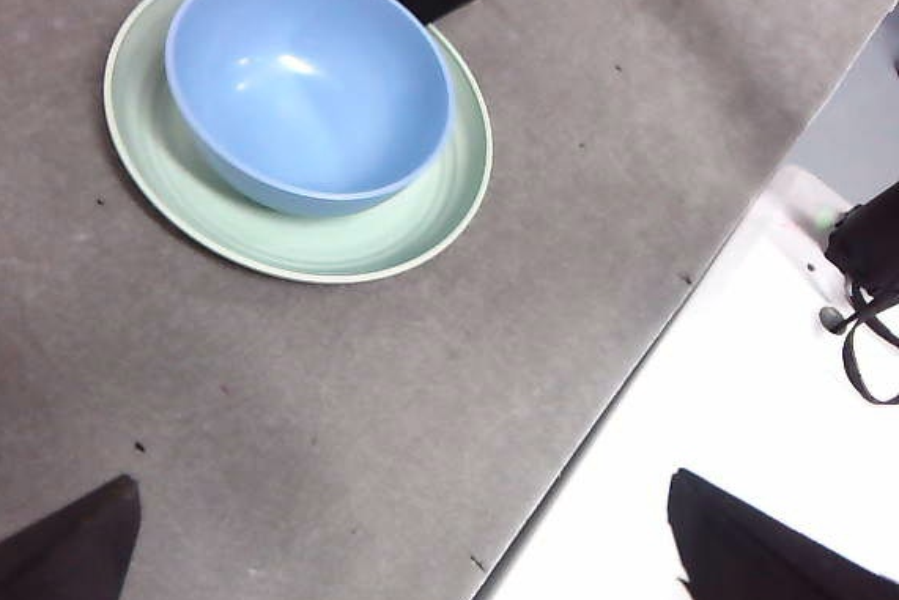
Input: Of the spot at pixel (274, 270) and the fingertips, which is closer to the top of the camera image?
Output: the spot at pixel (274, 270)
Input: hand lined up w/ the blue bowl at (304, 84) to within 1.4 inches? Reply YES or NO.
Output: NO
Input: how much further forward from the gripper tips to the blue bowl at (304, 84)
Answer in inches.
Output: 12.4
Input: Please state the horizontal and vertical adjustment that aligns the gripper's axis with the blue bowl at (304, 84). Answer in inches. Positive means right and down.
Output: -2.3, -2.2
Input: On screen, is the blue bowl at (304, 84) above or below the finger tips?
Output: above
